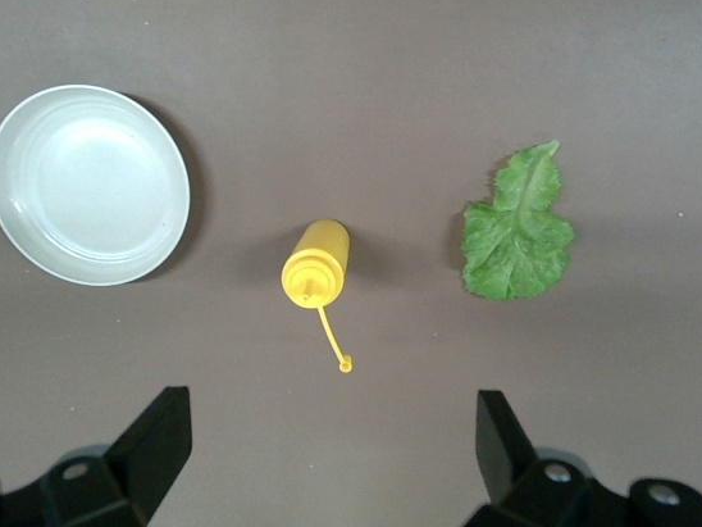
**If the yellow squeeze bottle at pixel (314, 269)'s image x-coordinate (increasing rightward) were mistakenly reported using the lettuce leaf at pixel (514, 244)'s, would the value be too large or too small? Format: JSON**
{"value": "too large"}

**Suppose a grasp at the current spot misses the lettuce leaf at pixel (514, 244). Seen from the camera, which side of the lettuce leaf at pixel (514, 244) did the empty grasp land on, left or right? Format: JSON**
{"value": "left"}

